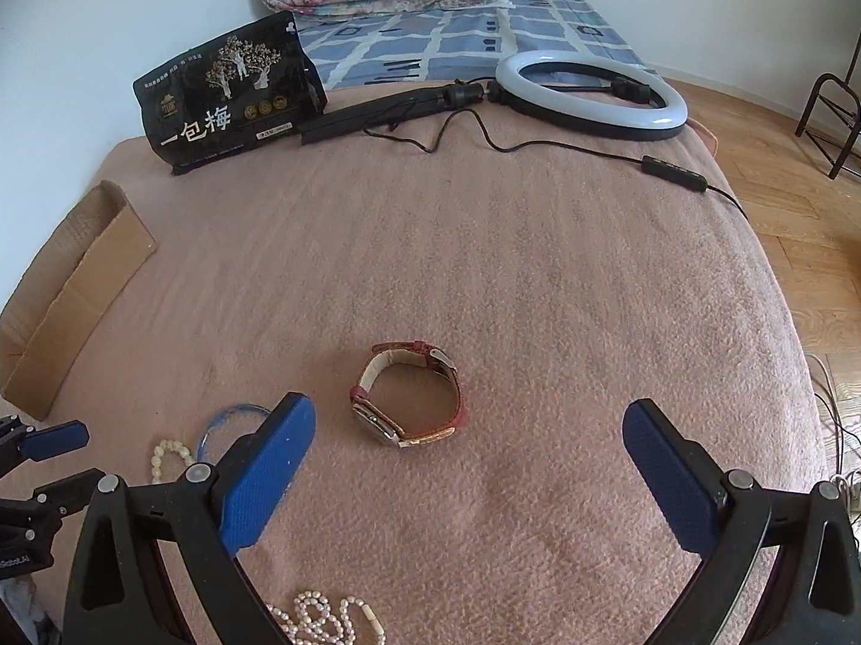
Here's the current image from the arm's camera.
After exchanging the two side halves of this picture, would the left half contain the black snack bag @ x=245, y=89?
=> No
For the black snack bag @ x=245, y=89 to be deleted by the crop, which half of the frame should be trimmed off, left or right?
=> Left
